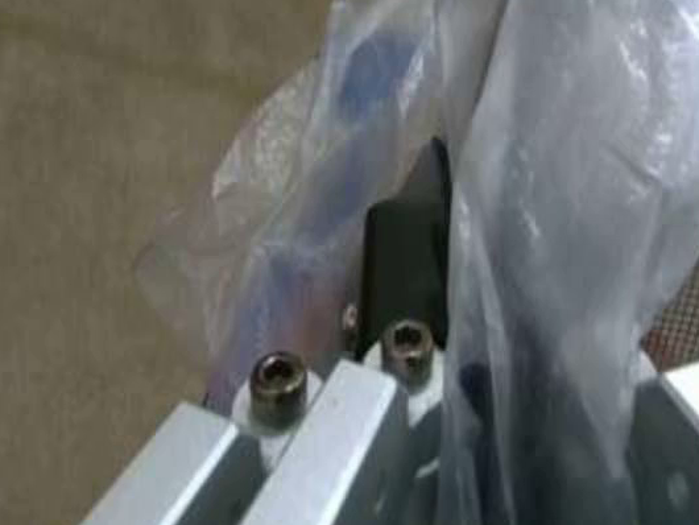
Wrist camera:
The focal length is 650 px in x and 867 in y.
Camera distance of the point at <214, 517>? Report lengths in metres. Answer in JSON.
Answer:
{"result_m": 0.079}
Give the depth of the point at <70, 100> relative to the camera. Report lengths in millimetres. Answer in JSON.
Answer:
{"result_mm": 793}
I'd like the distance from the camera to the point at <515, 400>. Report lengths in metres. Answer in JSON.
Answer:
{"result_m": 0.097}
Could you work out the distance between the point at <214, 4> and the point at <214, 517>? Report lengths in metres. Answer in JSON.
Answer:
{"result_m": 1.002}
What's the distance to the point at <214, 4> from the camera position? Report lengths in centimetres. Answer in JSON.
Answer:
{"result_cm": 100.7}
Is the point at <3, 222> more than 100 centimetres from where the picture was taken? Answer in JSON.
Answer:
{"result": false}
